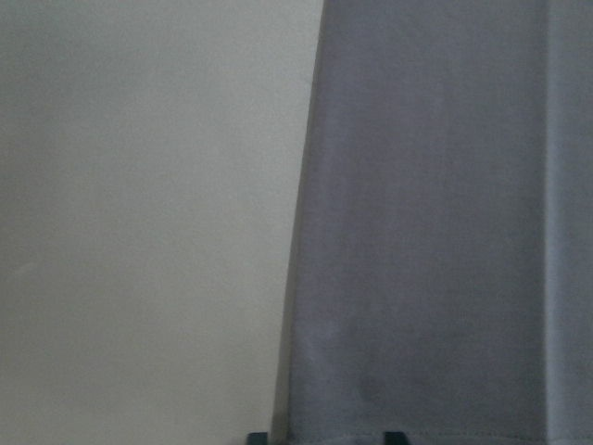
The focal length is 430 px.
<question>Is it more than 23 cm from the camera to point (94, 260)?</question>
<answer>Nope</answer>
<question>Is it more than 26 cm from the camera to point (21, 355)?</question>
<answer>Nope</answer>
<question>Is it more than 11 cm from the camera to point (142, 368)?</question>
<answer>Yep</answer>
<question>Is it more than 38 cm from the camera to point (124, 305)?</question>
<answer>Nope</answer>
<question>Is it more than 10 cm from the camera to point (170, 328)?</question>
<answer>Yep</answer>
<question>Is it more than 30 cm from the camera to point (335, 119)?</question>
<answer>Nope</answer>
